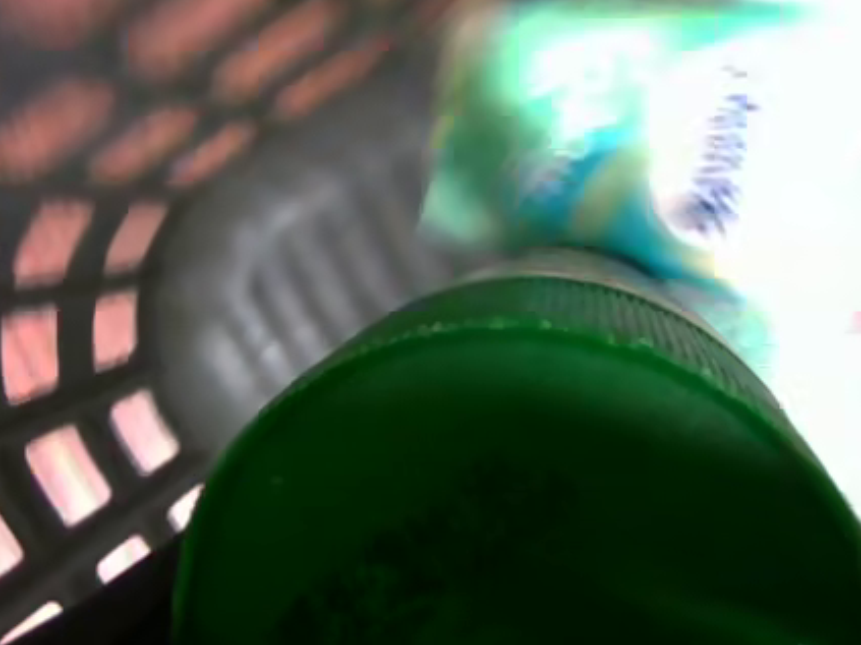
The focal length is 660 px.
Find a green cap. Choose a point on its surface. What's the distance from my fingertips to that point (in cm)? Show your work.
Where the fingertips would meet: pixel (515, 522), depth ≈ 9.5 cm
Green cap: pixel (530, 481), depth ≈ 6.0 cm
Forward = object depth − fingertip depth = 6.0 − 9.5 = -3.5 cm
Right of the fingertips ≈ 0.2 cm
Down from the fingertips ≈ -1.6 cm
Distance = √(forward² + right² + down²) = √((-3.5)² + 0.2² + (-1.6)²) = 3.9 cm
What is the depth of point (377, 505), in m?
0.061
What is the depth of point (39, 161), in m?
0.114
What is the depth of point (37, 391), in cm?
14.1
